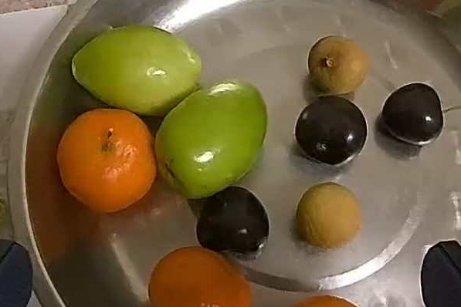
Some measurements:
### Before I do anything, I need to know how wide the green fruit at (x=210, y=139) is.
Best guess: 5.0cm.

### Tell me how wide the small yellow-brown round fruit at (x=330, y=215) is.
roughly 2.5cm

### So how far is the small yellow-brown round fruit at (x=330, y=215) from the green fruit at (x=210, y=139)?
It's about 5.3cm.

